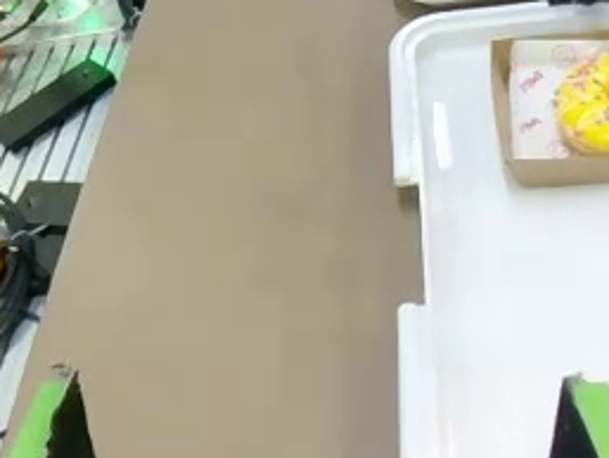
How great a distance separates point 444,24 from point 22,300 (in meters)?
0.444

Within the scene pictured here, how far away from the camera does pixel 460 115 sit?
0.598 m

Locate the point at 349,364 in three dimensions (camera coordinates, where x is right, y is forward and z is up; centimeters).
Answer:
(2.6, 48.8, -7.8)

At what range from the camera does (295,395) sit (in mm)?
481

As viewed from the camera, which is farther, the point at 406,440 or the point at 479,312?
the point at 479,312

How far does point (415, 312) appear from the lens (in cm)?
46.7

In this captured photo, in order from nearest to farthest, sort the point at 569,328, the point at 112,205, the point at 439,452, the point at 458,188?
the point at 439,452, the point at 569,328, the point at 458,188, the point at 112,205

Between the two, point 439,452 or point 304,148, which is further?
point 304,148

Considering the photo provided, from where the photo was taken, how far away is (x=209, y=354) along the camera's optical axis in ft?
1.676

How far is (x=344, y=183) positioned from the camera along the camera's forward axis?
0.586m

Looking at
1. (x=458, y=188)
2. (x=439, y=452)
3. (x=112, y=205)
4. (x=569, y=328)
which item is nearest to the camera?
(x=439, y=452)

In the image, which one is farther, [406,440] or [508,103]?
[508,103]

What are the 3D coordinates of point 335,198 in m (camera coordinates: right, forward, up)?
(0.021, 0.578, 0.021)

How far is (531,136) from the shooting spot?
0.568 meters

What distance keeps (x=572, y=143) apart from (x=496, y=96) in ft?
0.241

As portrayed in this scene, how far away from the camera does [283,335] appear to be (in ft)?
1.677

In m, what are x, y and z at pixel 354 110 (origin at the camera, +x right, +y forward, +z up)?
(0.037, 0.635, 0.088)

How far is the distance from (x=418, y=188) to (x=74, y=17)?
2.260ft

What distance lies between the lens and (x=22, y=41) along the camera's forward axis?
3.472ft

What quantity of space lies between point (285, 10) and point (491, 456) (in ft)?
1.518

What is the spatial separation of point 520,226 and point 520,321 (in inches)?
2.82

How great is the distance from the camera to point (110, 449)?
0.478 metres

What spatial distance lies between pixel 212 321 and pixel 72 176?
417mm
